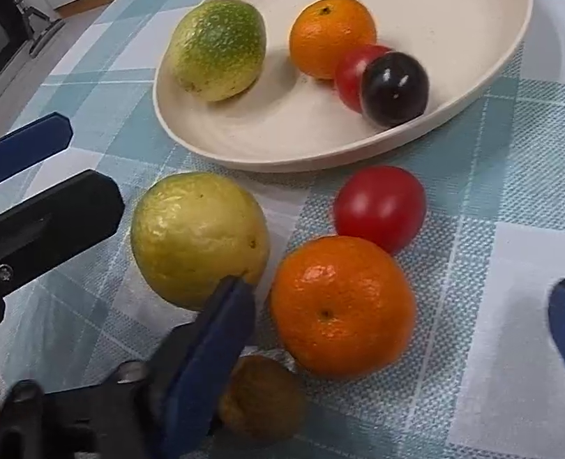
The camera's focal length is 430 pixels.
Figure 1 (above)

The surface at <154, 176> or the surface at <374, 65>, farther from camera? the surface at <154, 176>
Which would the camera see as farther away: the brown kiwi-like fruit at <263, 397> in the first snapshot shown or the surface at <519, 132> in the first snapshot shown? the surface at <519, 132> in the first snapshot shown
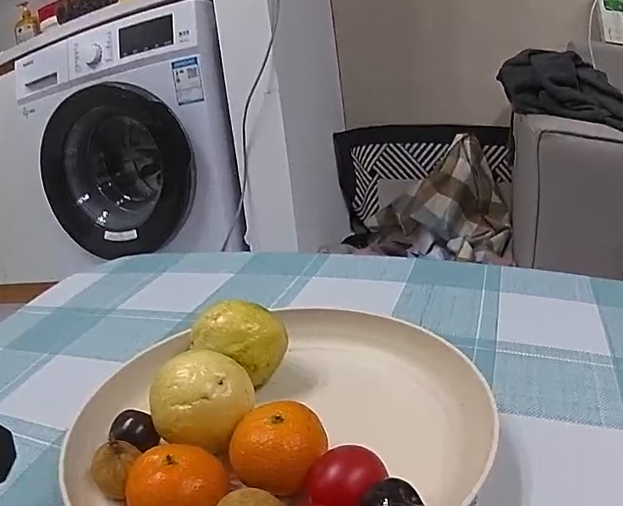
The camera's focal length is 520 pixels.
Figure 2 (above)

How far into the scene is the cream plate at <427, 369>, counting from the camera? 260 mm
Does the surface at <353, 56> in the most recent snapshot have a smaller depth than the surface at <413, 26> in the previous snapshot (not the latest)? no
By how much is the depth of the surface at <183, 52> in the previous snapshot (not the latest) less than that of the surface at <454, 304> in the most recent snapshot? 178 mm
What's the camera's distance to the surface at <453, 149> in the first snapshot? 154 mm
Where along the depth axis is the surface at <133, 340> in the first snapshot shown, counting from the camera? 175 mm
